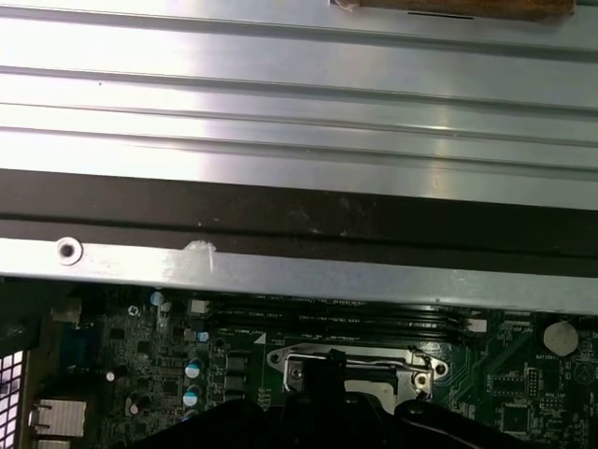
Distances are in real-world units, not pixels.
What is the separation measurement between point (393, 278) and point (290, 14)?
0.230 metres

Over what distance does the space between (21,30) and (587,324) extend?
0.390 m

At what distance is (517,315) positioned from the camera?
0.215m

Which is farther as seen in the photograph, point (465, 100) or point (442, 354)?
point (465, 100)

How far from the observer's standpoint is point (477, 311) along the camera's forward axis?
19.6 cm

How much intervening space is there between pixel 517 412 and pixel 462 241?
0.206m

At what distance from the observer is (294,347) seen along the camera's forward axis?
0.692 ft

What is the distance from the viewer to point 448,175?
0.246m

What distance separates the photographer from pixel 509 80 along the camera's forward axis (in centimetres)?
24.3

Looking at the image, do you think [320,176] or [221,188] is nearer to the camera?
[221,188]

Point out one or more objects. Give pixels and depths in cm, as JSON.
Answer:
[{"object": "case wall", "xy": [299, 271], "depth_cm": 6.4}]

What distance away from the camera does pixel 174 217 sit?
64 millimetres

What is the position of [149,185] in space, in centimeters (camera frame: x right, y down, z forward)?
(-2.6, -0.8, 6.4)

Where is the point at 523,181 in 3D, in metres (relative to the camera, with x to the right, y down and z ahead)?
(0.152, -0.032, 0.247)

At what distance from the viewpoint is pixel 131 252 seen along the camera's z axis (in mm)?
64

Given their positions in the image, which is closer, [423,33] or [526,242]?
[526,242]

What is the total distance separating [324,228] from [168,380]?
18.7 cm

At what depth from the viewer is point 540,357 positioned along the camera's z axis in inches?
8.41
